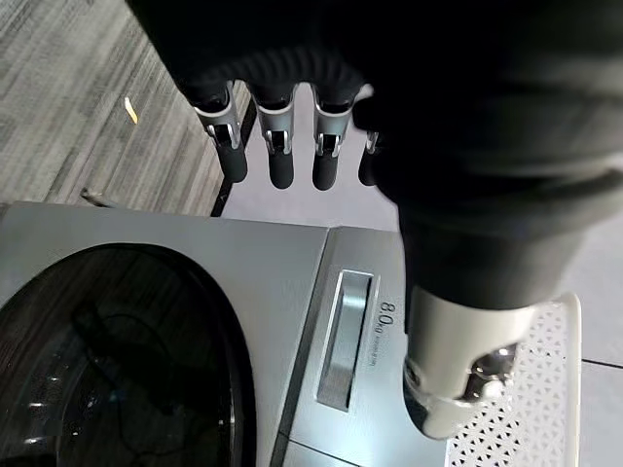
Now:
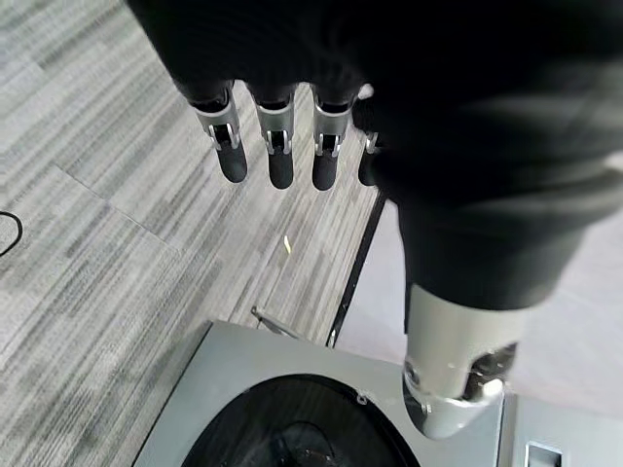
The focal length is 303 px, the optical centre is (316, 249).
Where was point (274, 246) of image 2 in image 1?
[107, 109]
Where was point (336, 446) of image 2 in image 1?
[154, 318]
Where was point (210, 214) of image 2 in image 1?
out of view
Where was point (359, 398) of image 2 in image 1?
[186, 264]
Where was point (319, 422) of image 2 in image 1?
[136, 297]
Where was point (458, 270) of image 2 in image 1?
on the gripper
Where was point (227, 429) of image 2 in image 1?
[23, 322]
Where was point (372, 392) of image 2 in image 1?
[204, 257]
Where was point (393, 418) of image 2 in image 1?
[225, 281]
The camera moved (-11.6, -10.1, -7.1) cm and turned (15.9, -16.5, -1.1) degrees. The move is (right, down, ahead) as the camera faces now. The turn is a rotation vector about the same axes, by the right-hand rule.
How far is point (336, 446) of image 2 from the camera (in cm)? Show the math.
In image 1: (154, 318)
Lens distortion: small
Corrected for the turn = (154, 318) rotated by (-15.9, 16.5, 1.1) degrees = (242, 400)
Shift in x = 242 - 336 = -94 px
Pixels from centre = 242 - 316 = -74 px
Depth = (focal length * move right - pixels from centre * move ahead) / shift = (303 * (-11.6) - (-74) * (-7.1)) / (-94) = (-3514.8 - 525.4) / (-94) = -4040.2 / (-94) = 43.0 cm
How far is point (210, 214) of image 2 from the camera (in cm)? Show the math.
In image 1: out of view, so can't triangulate
Estimated depth: about 80.5 cm
